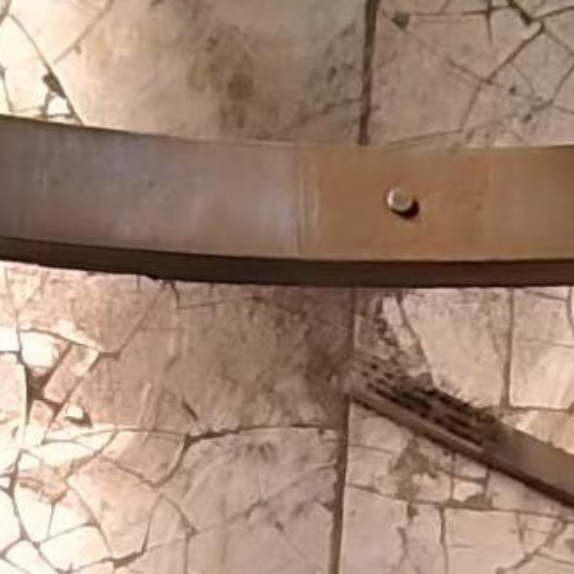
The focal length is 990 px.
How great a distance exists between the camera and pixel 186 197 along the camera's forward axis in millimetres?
480

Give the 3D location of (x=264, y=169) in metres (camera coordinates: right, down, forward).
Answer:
(-0.011, -0.056, 0.492)

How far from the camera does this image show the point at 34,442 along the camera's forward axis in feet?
2.26

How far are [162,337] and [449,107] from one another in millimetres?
282

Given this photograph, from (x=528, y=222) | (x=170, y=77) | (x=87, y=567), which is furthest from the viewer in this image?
(x=170, y=77)

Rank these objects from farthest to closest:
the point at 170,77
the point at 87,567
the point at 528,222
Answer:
the point at 170,77
the point at 87,567
the point at 528,222

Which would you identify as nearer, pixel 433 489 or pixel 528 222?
pixel 528 222

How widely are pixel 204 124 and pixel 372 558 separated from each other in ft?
1.14

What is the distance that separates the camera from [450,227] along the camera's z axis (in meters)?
0.50

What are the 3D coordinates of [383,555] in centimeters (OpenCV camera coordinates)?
(6.8, 18.6, 67.2)

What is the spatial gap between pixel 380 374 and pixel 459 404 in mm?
59

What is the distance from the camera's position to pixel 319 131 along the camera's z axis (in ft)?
2.52

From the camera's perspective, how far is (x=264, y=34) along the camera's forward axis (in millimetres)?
790

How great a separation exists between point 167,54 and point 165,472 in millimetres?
321

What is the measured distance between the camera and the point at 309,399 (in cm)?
70.9

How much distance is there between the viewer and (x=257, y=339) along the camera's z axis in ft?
2.36

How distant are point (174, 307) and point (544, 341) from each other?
272mm

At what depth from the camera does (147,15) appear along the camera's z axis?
0.79 m

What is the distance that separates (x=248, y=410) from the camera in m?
0.70

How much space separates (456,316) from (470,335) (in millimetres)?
18

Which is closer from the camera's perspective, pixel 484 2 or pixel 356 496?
pixel 356 496

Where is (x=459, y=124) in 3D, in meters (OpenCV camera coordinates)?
(0.131, -0.121, 0.778)
